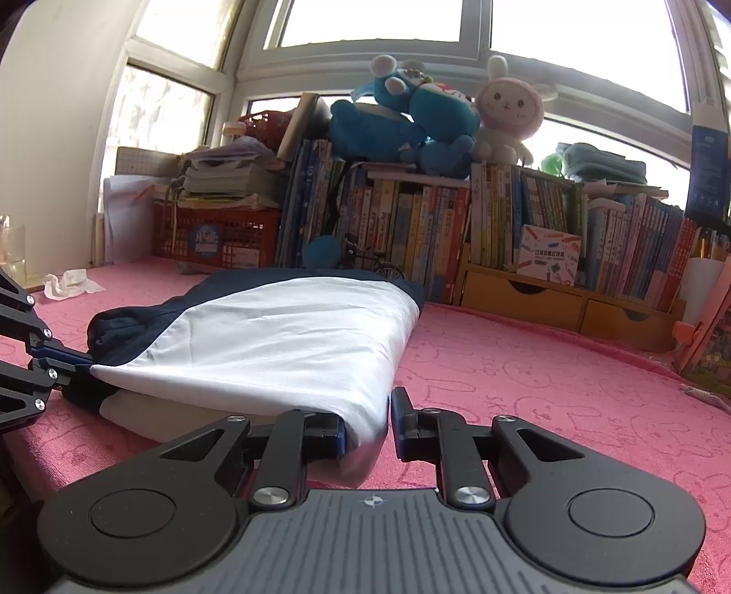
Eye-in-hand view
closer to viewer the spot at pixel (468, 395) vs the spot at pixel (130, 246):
The spot at pixel (468, 395)
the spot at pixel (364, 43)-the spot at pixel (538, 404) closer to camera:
The spot at pixel (538, 404)
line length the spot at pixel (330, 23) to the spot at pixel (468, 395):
1023 mm
